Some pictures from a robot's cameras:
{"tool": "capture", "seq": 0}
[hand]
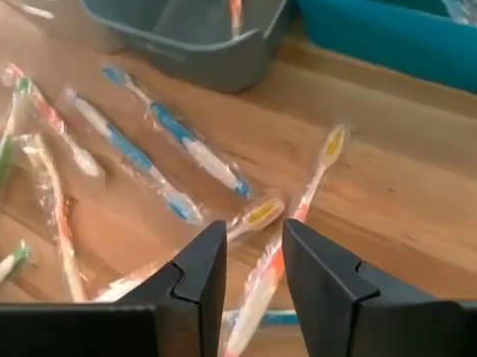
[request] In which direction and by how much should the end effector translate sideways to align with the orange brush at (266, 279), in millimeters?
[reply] right: 15
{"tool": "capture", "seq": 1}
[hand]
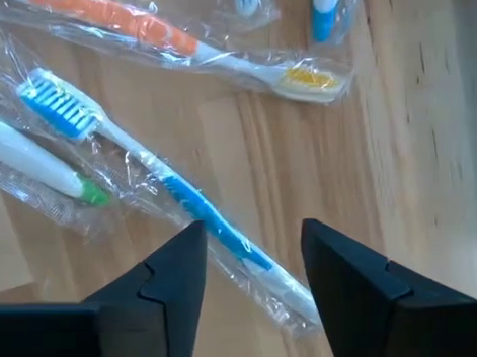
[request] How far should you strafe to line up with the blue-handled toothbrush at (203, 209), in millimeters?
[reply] left: 21
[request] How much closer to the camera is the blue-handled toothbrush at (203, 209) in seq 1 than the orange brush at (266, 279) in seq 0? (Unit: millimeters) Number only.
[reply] 75
